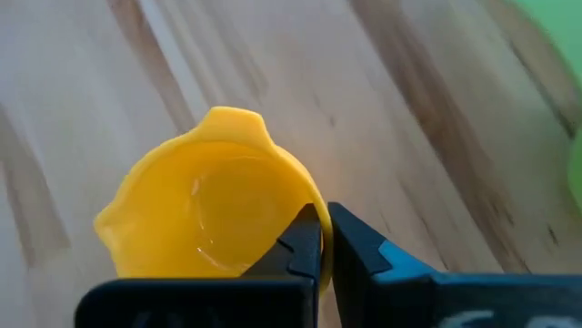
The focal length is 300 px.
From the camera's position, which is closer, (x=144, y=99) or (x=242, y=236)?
(x=242, y=236)

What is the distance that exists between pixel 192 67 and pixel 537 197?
0.16 metres

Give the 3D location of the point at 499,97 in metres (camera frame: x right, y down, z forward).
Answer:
(0.080, -0.026, 0.116)

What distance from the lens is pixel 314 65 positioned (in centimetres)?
13.1

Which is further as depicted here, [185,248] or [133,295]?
[185,248]

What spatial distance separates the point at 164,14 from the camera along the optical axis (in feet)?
0.48

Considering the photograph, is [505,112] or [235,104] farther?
[235,104]

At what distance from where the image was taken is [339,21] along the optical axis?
0.13m

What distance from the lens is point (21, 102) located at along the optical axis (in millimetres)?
163

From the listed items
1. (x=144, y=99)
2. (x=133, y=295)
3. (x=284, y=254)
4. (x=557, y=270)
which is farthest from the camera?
(x=144, y=99)

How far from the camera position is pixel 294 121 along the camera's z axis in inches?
5.19

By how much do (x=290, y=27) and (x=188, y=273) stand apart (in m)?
0.11

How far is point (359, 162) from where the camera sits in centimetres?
12.6

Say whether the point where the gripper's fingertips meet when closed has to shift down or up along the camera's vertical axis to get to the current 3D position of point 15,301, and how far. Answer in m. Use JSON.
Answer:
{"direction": "down", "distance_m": 0.056}

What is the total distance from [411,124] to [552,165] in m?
0.05

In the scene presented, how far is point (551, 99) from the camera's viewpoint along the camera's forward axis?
112 millimetres

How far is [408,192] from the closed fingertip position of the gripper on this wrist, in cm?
3.8

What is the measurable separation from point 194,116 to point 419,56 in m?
0.10

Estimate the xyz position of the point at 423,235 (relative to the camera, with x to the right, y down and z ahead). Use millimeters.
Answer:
(52, 29, 120)

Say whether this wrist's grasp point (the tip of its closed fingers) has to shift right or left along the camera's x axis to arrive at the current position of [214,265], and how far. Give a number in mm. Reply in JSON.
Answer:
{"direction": "left", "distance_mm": 46}

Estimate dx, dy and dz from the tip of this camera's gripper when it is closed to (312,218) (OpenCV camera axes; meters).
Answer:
(-0.006, -0.002, -0.019)

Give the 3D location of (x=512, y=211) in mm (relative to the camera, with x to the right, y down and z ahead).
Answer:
(84, 18, 114)

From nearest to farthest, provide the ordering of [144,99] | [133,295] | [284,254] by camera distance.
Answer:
1. [133,295]
2. [284,254]
3. [144,99]

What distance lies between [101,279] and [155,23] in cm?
13.3

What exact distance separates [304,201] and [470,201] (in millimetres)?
66

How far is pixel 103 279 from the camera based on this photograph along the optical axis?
0.493 feet

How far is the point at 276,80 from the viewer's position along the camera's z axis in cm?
13.4
